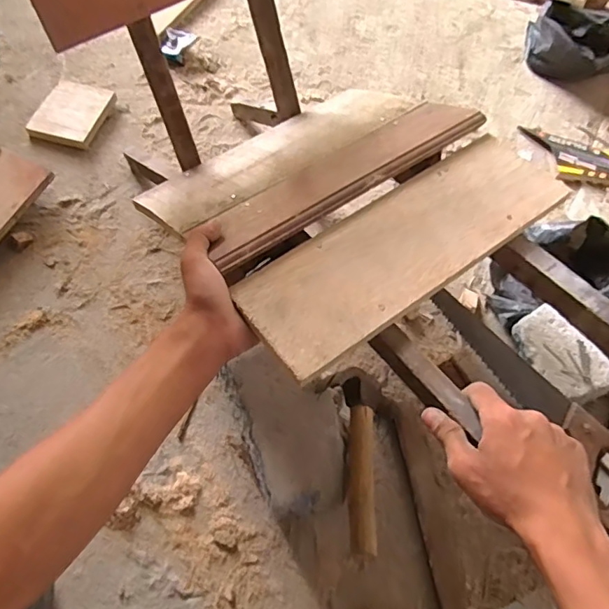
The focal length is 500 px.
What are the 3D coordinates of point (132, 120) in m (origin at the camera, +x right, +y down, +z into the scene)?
(-0.310, -0.330, 0.857)

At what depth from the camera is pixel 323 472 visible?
1.864 feet

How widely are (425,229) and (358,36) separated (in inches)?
27.21

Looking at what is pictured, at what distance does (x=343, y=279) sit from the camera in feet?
1.52

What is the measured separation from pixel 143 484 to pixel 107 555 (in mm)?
87

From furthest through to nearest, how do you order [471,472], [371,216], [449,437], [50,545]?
1. [371,216]
2. [449,437]
3. [471,472]
4. [50,545]

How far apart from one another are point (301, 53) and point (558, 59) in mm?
463

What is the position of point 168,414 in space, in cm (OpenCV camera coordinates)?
(-11.0, 8.8, 38.8)

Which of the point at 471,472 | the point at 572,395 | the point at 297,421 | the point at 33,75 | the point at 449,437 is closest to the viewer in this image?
the point at 471,472

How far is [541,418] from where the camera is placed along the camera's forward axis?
39.2 cm

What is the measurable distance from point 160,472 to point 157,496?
2.9cm

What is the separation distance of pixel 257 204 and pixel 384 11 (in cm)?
77.0

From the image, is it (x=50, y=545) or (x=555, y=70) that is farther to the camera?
(x=555, y=70)

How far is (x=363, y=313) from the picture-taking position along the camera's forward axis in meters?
0.45

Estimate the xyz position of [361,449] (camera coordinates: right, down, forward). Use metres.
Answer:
(0.062, 0.166, 0.579)

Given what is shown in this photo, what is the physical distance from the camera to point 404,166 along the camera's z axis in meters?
0.53

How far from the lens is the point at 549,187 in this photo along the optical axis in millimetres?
539

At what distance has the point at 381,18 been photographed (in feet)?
3.44

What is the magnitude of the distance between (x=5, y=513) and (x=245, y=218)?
0.32 metres

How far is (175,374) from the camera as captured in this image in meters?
0.40

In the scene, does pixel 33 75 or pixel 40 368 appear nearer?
pixel 40 368

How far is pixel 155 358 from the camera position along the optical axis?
1.299 feet

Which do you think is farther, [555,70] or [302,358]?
[555,70]
